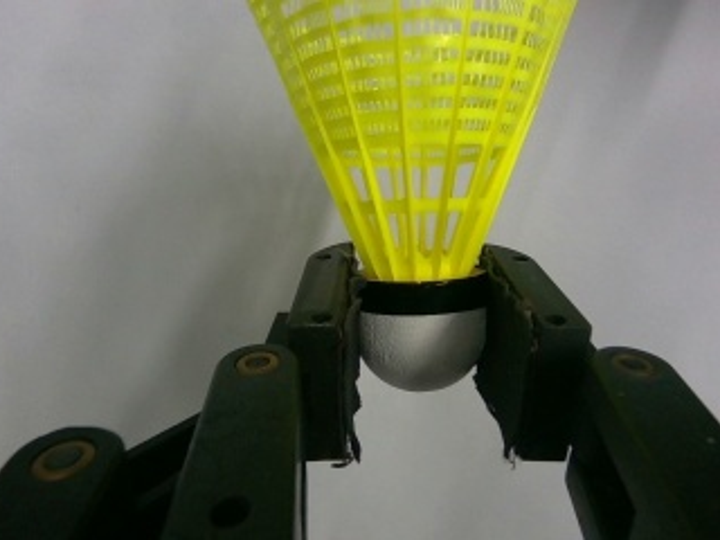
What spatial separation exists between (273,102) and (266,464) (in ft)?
0.48

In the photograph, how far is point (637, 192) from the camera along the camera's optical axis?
0.19 meters

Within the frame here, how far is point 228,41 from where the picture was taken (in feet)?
0.56

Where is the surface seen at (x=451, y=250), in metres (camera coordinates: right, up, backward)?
(0.016, 0.003, -0.087)

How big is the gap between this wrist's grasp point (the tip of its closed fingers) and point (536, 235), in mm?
91

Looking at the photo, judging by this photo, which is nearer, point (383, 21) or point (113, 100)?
point (383, 21)

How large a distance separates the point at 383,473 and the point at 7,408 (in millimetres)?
125

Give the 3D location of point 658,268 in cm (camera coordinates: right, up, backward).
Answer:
(11.8, 0.0, -19.0)

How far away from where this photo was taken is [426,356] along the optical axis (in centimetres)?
8.9

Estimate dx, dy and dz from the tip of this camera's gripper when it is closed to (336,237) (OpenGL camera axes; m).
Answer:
(-0.021, 0.018, -0.061)

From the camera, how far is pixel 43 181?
160mm

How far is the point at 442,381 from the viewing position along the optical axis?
0.302ft

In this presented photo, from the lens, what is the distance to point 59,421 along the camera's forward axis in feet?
0.52

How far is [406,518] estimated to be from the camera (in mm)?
172

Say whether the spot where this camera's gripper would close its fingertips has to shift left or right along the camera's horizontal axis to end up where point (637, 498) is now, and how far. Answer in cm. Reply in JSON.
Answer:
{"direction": "right", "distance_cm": 1.8}

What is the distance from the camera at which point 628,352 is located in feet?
0.24

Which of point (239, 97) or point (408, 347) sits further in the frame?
point (239, 97)

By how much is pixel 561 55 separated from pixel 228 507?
0.20 metres

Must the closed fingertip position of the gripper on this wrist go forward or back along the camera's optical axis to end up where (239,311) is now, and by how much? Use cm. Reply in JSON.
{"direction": "forward", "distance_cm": 5.5}

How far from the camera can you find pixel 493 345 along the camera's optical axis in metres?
0.09

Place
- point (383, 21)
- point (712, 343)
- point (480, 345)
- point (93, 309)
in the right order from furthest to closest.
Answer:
point (712, 343) > point (93, 309) > point (480, 345) > point (383, 21)

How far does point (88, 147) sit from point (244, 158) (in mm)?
51

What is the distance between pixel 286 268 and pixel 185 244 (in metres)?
0.04

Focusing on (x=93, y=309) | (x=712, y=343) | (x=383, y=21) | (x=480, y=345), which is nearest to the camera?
(x=383, y=21)

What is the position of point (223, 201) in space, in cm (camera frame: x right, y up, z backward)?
(-4.7, 2.4, -16.8)

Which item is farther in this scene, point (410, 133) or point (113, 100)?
point (113, 100)

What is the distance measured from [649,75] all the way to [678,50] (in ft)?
0.06
